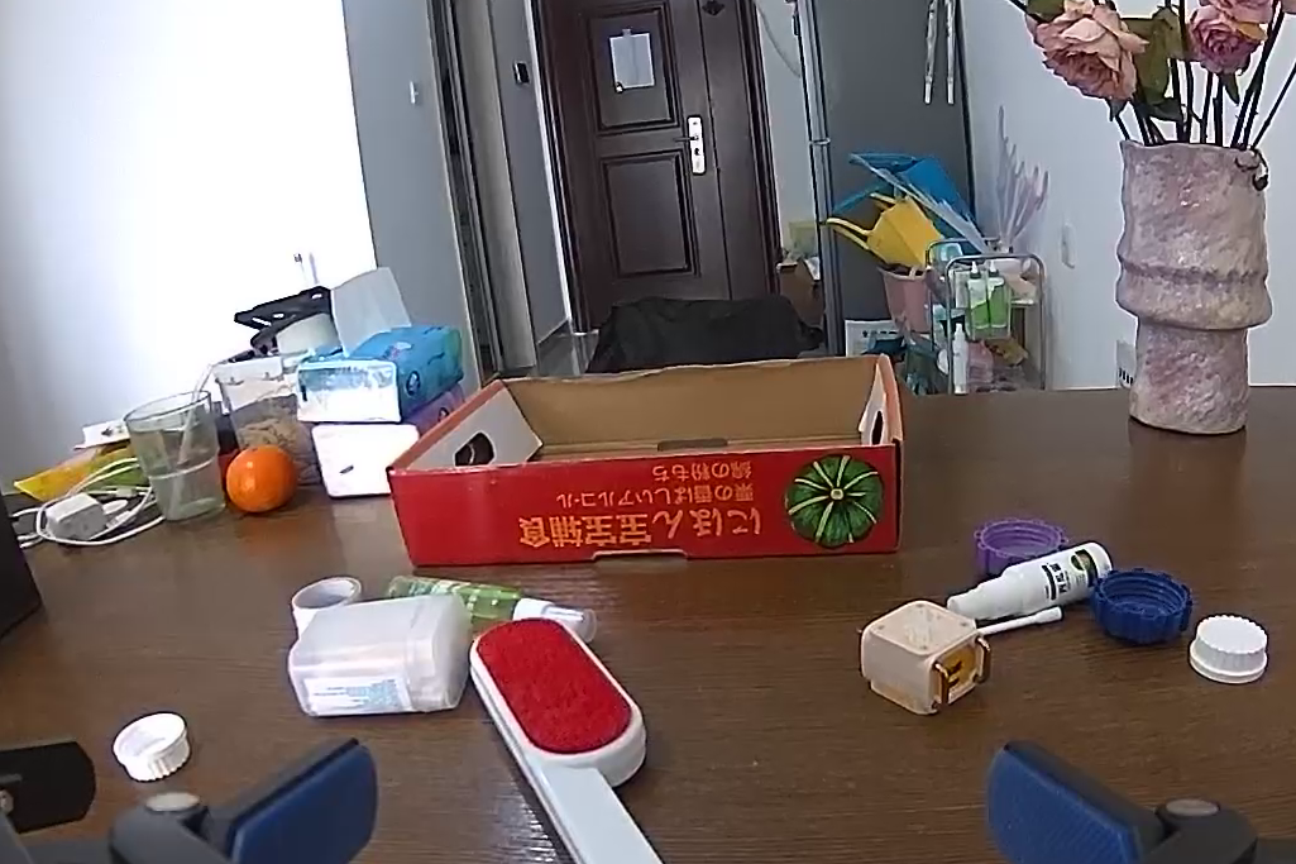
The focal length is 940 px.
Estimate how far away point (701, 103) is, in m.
4.58
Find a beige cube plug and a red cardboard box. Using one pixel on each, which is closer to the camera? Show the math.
Beige cube plug: pixel (924, 653), depth ≈ 39.8 cm
Red cardboard box: pixel (685, 459), depth ≈ 55.3 cm
Comparison: 39.8 < 55.3
Closer: beige cube plug
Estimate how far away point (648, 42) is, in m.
4.47
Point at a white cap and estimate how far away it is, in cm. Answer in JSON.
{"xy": [1227, 653], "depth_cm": 39.0}
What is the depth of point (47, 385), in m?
3.16
